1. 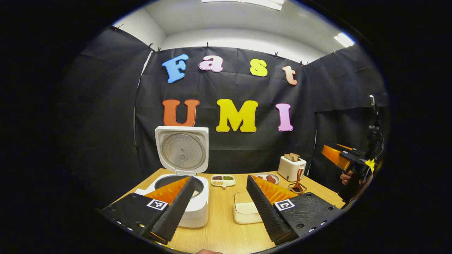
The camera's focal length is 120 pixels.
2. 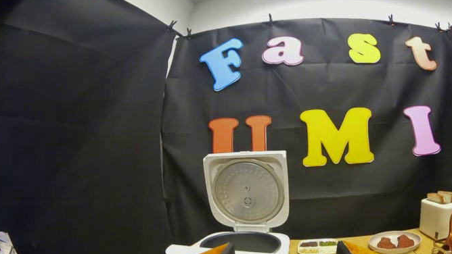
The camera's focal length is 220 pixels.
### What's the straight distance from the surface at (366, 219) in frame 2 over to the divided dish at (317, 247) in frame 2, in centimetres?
32.2 centimeters

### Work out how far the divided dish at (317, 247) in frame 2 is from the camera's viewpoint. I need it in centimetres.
59.1 centimeters

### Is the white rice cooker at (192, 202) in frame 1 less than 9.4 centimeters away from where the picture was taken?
no

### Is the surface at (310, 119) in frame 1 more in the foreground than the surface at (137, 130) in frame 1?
no

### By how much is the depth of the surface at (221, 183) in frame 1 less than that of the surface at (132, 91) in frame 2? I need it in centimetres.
37.6 centimeters

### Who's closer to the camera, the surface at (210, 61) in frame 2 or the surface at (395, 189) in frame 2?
the surface at (395, 189) in frame 2

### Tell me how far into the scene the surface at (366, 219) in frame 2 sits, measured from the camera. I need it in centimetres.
71.1 centimeters

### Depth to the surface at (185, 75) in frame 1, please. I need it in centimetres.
82.6 centimeters

